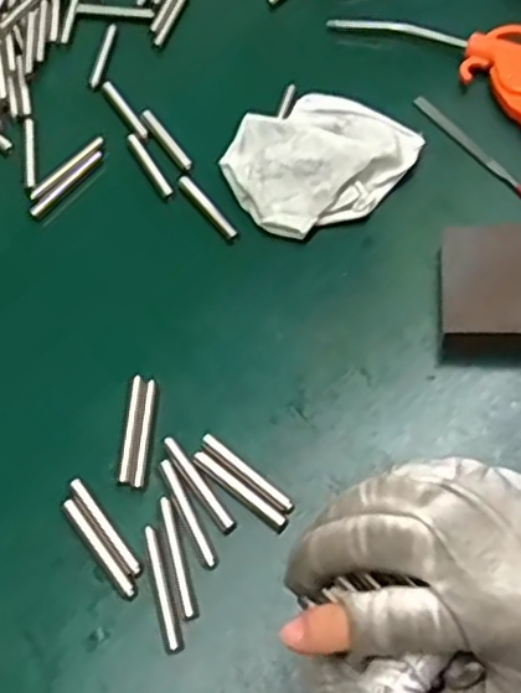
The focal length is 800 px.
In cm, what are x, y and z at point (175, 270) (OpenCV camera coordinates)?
(-4.9, -4.5, 47.6)

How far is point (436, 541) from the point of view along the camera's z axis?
289mm

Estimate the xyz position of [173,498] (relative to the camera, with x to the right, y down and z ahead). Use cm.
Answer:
(-4.2, 7.5, 41.2)

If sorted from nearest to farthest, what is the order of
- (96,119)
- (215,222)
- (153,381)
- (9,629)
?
1. (9,629)
2. (153,381)
3. (215,222)
4. (96,119)

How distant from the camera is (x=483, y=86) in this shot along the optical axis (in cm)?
51.5

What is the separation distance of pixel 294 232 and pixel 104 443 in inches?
6.27

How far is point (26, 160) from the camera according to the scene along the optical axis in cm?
52.8

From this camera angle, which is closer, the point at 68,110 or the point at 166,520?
the point at 166,520

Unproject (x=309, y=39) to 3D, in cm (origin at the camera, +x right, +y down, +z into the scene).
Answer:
(3.5, -21.7, 55.1)

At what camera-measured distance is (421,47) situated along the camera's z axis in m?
0.531

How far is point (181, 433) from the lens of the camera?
42.8cm

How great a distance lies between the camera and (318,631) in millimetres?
293

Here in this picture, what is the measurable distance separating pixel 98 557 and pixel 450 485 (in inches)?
7.23

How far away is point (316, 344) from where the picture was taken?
441 millimetres

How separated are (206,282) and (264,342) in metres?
0.054

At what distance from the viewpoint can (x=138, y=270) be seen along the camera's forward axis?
481 mm

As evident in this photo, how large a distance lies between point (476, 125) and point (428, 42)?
7.6 cm

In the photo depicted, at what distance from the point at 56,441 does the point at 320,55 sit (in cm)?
30.6

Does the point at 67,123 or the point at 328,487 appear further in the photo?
the point at 67,123

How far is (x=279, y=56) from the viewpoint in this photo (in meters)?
0.547

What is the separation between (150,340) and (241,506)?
11.0cm

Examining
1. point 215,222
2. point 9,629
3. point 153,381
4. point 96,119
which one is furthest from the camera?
point 96,119

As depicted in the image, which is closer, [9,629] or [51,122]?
[9,629]
